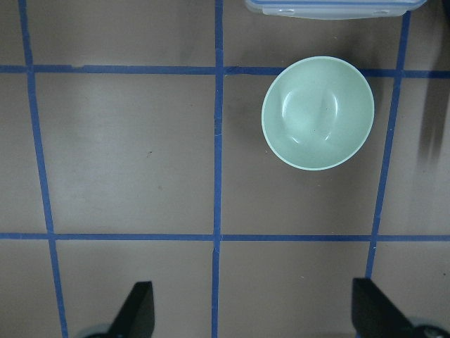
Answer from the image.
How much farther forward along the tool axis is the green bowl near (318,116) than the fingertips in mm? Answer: ~296 mm.
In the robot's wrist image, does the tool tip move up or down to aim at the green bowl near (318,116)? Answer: Up.
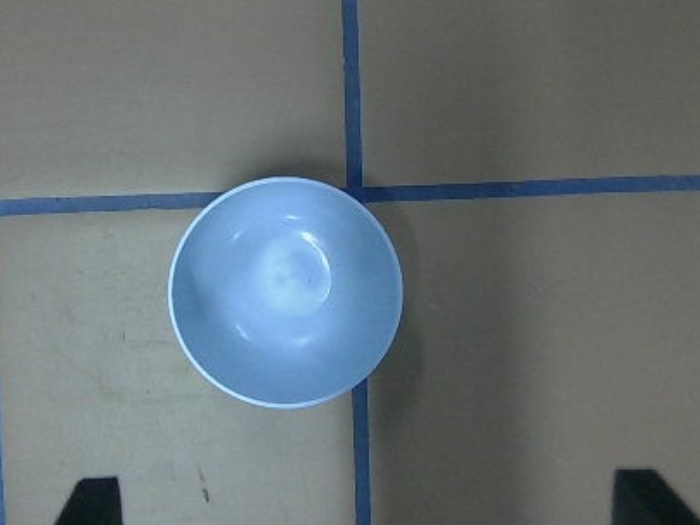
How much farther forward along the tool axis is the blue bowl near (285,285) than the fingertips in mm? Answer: ~356 mm.
